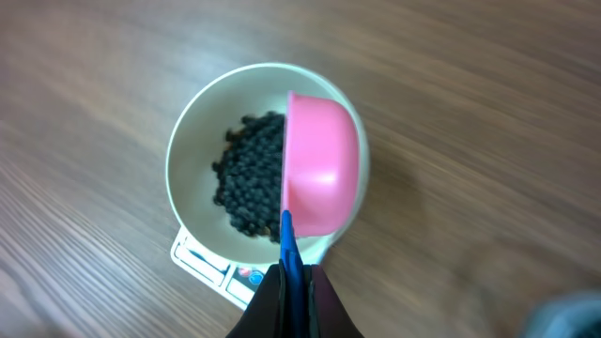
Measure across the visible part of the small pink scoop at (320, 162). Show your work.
True size: about 6.2 cm
Opposite edges: (316, 235), (325, 98)
Size in the image = sqrt((325 - 316)^2 + (235 - 98)^2) = 137 px
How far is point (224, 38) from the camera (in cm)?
38.8
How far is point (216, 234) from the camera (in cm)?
26.8
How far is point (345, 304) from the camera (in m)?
0.31
